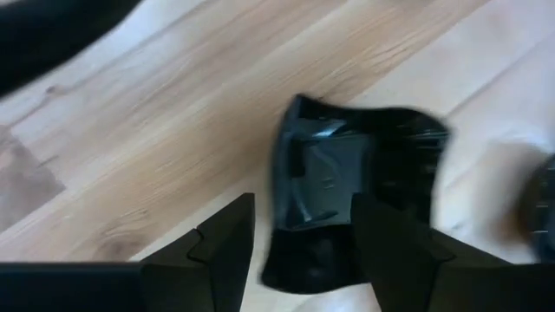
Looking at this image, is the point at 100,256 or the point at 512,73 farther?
the point at 512,73

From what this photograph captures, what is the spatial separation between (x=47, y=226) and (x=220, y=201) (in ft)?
0.253

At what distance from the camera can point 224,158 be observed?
14.0 cm

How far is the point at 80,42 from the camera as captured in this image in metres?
0.114

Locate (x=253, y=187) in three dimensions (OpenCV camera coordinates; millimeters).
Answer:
(-14, 15, 147)

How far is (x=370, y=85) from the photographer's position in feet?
0.506

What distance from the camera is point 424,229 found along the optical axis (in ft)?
0.243

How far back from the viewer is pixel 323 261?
12.6 cm

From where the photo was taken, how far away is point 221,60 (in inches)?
5.15

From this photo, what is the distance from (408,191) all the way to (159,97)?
123 mm

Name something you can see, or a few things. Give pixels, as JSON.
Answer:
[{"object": "wavy-edged square plate", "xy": [355, 187]}]

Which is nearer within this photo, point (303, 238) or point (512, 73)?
point (303, 238)

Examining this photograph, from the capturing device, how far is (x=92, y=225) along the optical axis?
0.130 m

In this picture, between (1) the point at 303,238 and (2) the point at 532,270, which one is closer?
(2) the point at 532,270

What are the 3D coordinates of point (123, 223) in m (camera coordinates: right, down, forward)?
(-0.075, 0.031, 0.133)

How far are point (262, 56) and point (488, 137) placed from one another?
0.525 ft

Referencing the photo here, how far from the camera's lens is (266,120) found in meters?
0.142

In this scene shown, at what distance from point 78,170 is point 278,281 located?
4.00 inches
